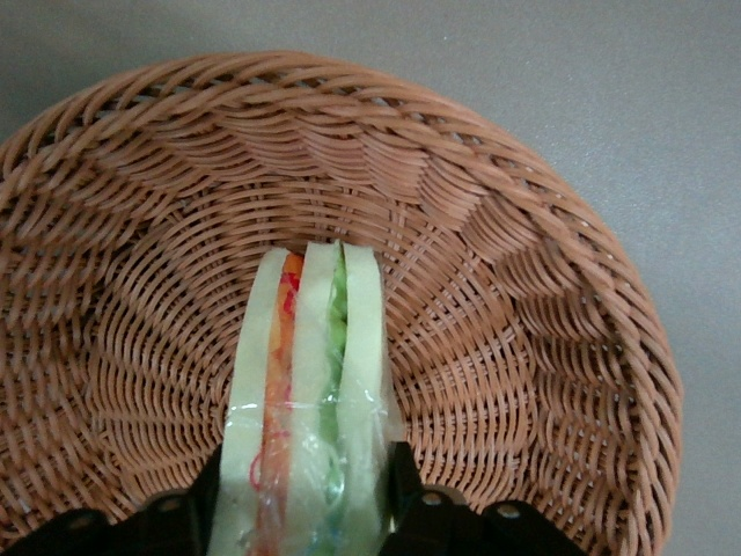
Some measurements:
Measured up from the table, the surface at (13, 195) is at 5 centimeters.
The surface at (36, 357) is 3 centimeters above the table.
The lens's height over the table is 20 centimeters.
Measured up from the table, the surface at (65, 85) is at 0 centimeters.
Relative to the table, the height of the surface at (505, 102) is 0 centimeters.
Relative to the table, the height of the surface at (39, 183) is 5 centimeters.
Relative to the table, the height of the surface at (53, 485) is 3 centimeters.
